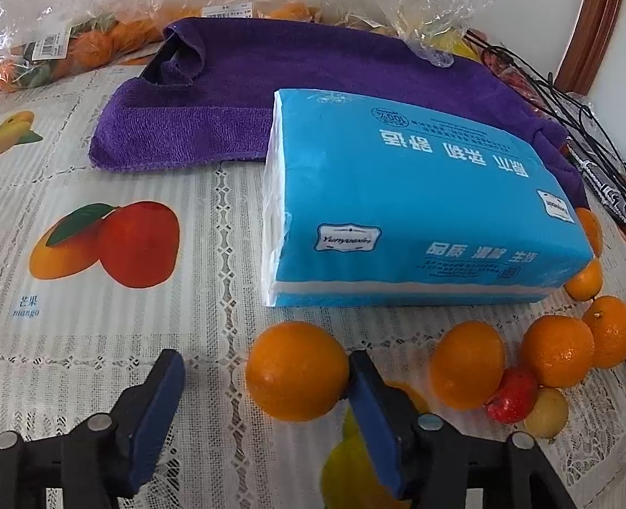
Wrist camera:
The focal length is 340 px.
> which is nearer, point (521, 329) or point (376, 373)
point (376, 373)
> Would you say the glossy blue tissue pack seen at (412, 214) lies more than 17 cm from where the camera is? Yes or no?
No
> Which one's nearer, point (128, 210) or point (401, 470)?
point (401, 470)
